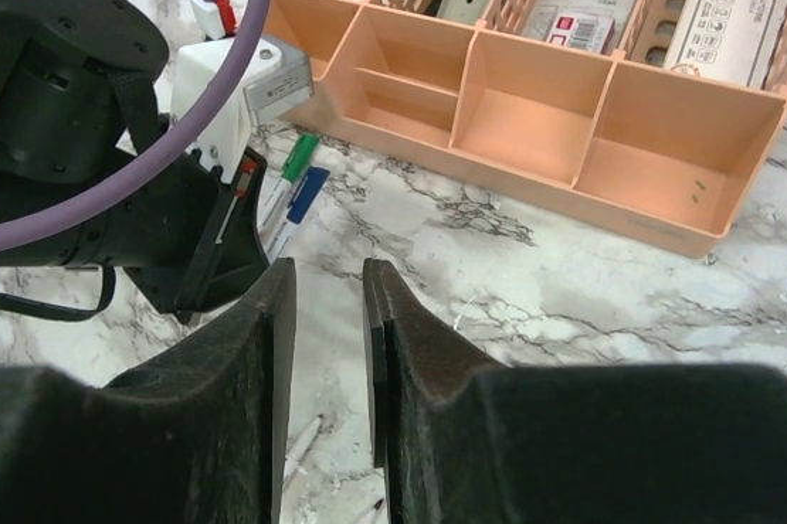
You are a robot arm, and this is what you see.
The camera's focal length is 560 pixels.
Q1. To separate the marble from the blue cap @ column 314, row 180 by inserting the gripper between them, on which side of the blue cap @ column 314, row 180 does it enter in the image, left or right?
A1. Right.

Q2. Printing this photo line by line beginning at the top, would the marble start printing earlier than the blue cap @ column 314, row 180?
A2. No.

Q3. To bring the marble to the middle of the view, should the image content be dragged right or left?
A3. Left.

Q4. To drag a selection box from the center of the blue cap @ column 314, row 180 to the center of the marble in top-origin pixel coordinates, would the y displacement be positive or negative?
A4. Positive.

